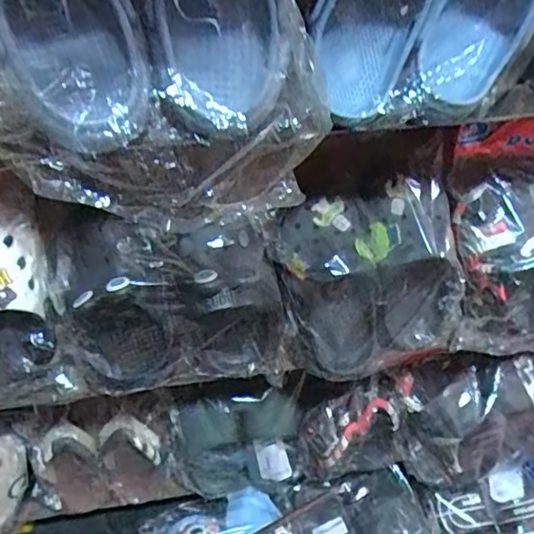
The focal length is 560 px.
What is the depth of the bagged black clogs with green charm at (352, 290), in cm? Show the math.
Edges: (285, 305), (456, 258)
Actual size ≈ 16.4 cm
Size in the image = √((456 − 285)² + (305 − 258)²) = 177 px
Depth = focal length × actual size / size in the image = 560 × 16.4 / 177 = 51.9 cm
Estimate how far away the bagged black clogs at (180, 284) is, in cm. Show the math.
Edges: (50, 296), (281, 296)
Actual size ≈ 20.1 cm
Size in the image = 281 − 50 = 231 px
Depth = focal length × actual size / size in the image = 560 × 20.1 / 231 = 48.7 cm
